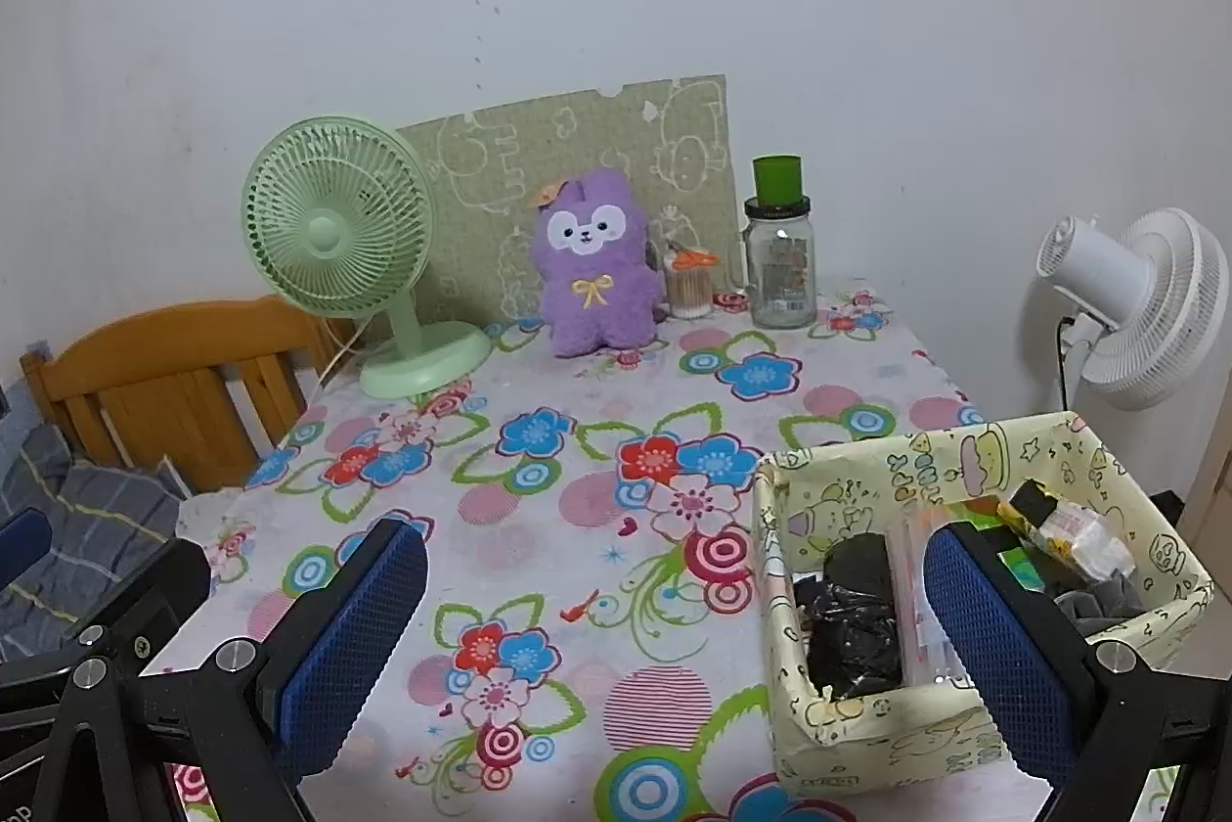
**Question:** Listing the green lid and the green desk fan at column 338, row 203 by position from left to right, someone accidentally reversed the order. Which ended up last, the green lid or the green desk fan at column 338, row 203?
**Answer:** The green desk fan.

**Question:** If you stood behind the lens, would the purple plush toy be on your right compared to the green lid?
**Answer:** No.

**Question:** Suppose the purple plush toy and the white fan at column 1148, row 291 swapped spots. In the image, which side of the purple plush toy would the white fan at column 1148, row 291 then be on: right or left?
**Answer:** Left.

**Question:** For an observer opposite the camera and looking at it, does the white fan at column 1148, row 291 appear to the left of the green desk fan at column 338, row 203?
**Answer:** Yes.

